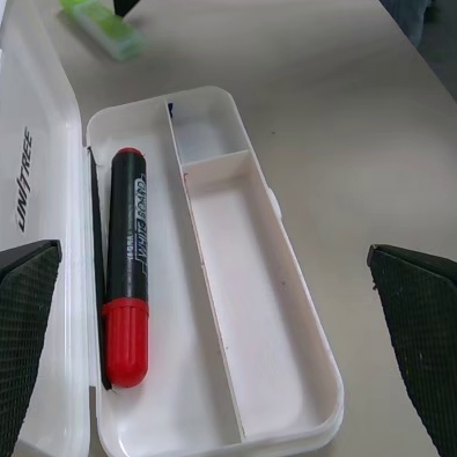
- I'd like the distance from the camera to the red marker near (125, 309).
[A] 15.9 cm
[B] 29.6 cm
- A
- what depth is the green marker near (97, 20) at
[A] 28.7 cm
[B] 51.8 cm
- A
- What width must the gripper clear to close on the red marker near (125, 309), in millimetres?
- 14 mm.
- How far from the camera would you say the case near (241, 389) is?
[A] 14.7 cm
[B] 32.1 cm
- A
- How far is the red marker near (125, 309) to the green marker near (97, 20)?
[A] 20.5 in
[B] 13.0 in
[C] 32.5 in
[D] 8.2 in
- D
